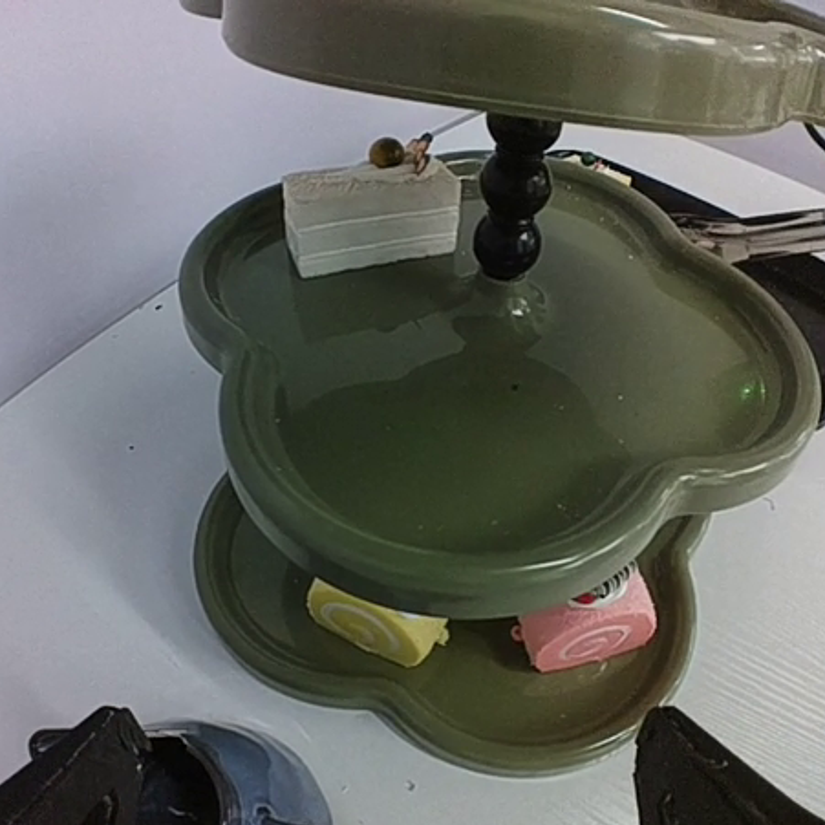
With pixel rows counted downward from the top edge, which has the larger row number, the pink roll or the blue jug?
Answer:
The blue jug
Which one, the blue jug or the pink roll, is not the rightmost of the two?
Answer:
The blue jug
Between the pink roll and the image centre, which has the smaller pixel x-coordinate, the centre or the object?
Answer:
The centre
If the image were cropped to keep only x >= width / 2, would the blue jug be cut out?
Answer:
Yes
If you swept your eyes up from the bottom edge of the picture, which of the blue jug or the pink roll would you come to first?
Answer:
The blue jug
